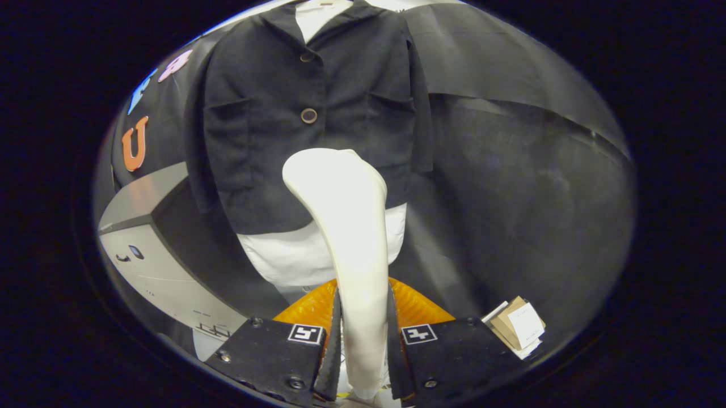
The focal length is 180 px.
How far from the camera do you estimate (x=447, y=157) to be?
1.787 feet

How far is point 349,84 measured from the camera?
0.709 ft

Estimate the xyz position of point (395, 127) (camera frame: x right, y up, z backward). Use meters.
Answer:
(0.046, 0.158, -0.286)

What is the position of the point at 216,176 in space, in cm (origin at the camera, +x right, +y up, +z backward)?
(-22.3, 5.2, -19.4)

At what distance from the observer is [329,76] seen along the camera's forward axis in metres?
0.198

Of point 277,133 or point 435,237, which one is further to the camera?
point 435,237

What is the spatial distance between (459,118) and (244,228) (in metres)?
0.632

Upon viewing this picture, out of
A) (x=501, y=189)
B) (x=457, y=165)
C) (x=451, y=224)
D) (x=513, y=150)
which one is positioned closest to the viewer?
(x=513, y=150)

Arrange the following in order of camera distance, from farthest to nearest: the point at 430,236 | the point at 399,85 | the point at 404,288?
1. the point at 430,236
2. the point at 399,85
3. the point at 404,288

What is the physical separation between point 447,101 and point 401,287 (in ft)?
1.987

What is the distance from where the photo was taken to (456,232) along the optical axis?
613 millimetres

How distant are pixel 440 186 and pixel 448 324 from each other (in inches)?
24.16

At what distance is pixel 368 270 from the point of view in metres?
0.115

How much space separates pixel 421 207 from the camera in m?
0.733

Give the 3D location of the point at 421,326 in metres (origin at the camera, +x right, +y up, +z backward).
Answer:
(0.025, -0.065, -0.066)

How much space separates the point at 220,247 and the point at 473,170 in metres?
0.725

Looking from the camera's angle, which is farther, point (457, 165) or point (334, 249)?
point (457, 165)

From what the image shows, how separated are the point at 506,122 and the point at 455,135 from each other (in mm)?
184

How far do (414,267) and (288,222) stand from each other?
778 mm

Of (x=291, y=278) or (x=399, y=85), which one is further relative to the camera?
(x=291, y=278)

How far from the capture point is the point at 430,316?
3.19 inches

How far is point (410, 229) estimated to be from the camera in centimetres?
82.7

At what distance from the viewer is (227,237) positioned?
1.125ft
